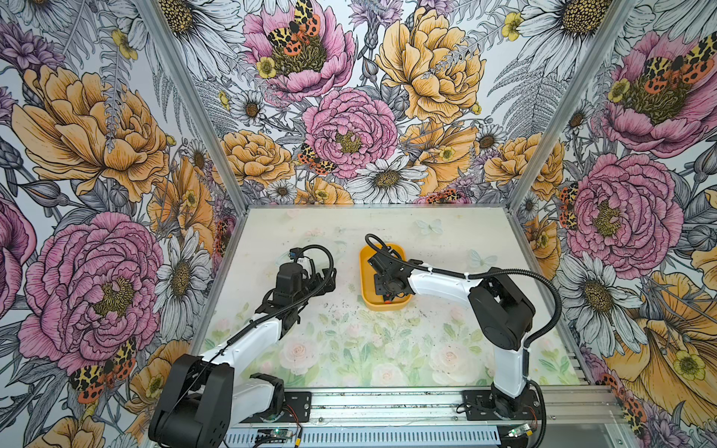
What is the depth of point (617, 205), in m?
0.764
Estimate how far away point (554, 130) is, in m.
0.975
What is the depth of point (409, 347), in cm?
86.1
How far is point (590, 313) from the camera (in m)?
0.856
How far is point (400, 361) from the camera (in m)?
0.834
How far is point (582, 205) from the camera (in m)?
0.886
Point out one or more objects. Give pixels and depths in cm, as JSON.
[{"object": "aluminium front rail frame", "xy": [609, 417], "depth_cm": 74.7}]
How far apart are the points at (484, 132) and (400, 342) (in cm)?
77.9
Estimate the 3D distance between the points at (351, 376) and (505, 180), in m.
0.963
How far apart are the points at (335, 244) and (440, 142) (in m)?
0.550
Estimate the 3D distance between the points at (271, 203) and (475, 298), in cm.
102.0
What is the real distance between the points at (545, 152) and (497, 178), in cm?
19.0
